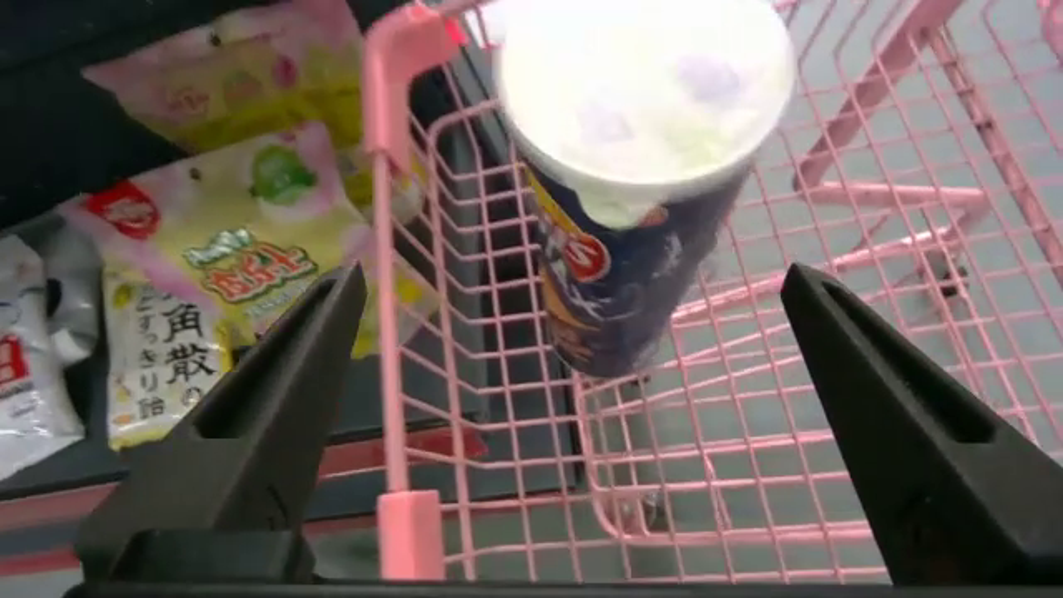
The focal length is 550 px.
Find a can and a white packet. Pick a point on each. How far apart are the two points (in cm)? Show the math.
Can: pixel (643, 83), depth ≈ 11.9 cm
White packet: pixel (42, 429), depth ≈ 48.9 cm
Gap in the image plane ≈ 49.3 cm
Depth gap = 48.9 − 11.9 = 37.0 cm
Total distance = √(gap in the image plane² + depth gap²) = √(49.3² + 37.0²) = 61.6 cm
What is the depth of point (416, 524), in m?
0.18
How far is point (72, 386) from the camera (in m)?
0.51
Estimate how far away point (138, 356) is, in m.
0.47
